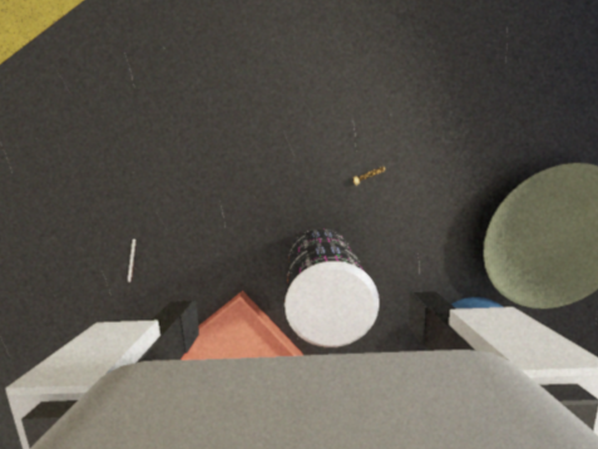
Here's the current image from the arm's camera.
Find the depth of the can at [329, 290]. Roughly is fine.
8 inches

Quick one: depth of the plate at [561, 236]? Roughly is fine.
13 inches

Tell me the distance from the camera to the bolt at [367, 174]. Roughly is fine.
12 inches

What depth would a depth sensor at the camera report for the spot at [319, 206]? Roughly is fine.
13 inches

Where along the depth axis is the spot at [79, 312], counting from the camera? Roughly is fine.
13 inches

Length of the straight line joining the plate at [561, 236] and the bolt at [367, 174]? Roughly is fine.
8 inches

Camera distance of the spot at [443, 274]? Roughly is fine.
13 inches

